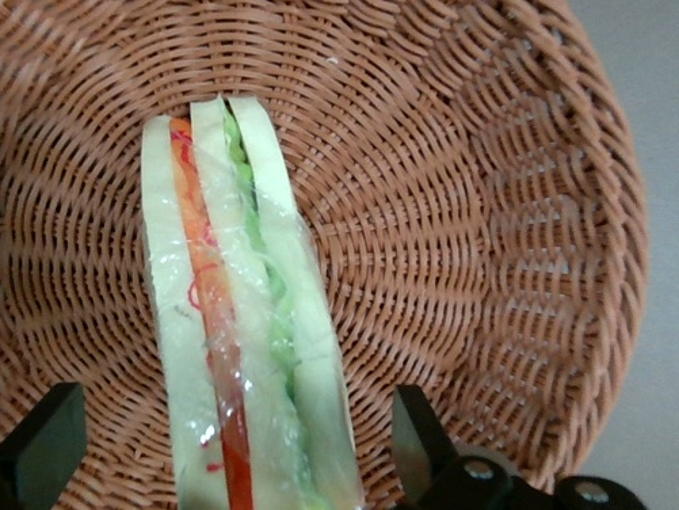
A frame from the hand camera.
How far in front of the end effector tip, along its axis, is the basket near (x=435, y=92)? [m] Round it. 0.07
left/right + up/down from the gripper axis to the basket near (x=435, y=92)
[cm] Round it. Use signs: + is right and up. [+8, +10]
